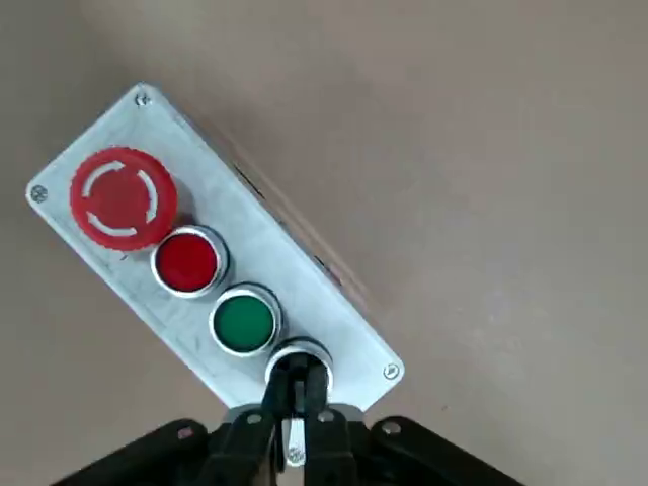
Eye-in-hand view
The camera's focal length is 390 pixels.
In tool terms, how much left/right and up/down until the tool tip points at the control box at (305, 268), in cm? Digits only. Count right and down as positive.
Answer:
0.0, -4.3
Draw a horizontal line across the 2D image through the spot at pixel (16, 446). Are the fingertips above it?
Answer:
yes
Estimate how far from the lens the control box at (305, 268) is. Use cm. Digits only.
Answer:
16.4
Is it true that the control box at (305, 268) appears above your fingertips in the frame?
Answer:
yes
